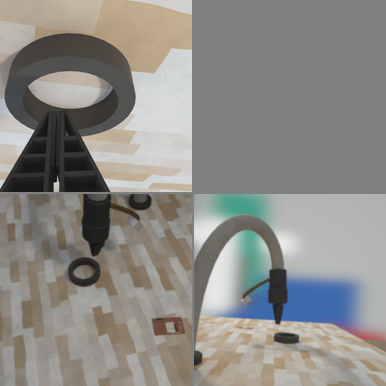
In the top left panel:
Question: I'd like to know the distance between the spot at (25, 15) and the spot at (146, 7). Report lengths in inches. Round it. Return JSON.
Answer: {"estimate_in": 3}

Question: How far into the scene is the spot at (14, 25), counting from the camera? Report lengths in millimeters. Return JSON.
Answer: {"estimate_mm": 166}

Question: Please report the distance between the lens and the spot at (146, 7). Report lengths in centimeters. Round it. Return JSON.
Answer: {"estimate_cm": 16}

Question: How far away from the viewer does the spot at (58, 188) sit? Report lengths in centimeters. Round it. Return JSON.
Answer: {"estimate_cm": 42}

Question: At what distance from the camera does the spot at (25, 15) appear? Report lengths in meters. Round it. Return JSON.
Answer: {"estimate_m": 0.16}

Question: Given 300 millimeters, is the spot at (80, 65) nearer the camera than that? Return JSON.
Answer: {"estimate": true}

